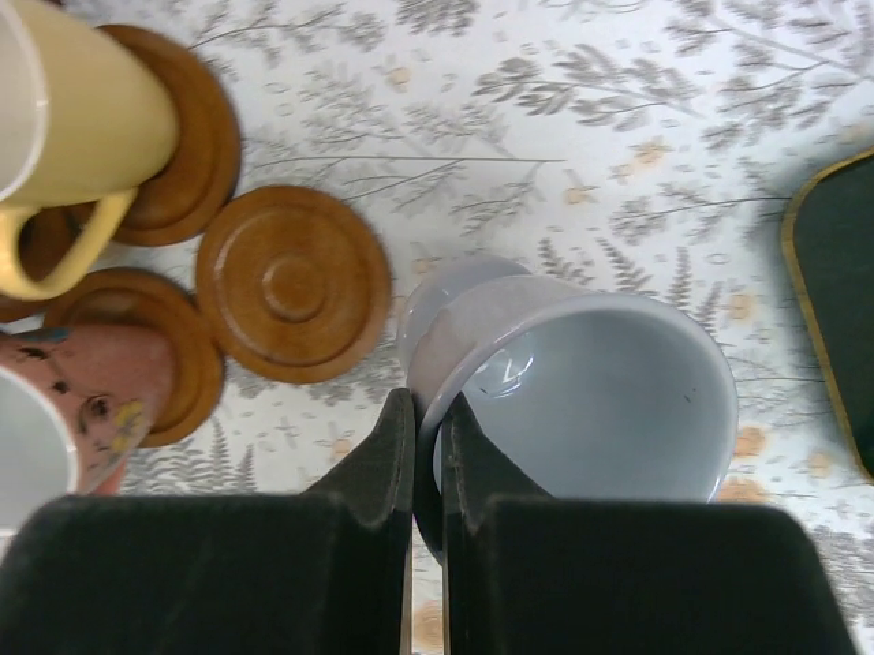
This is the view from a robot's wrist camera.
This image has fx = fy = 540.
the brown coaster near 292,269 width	4.2 inches.
